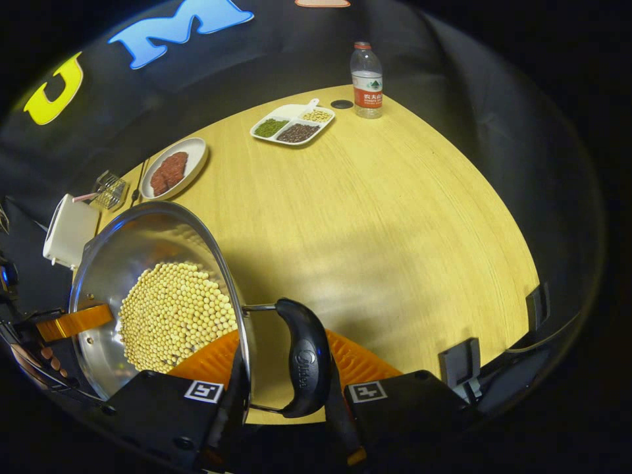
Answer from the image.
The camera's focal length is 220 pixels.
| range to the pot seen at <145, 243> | 17 centimetres |
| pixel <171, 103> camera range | 38 centimetres |
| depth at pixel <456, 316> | 20 centimetres |
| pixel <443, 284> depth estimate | 22 centimetres |
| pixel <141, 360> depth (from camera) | 14 centimetres |
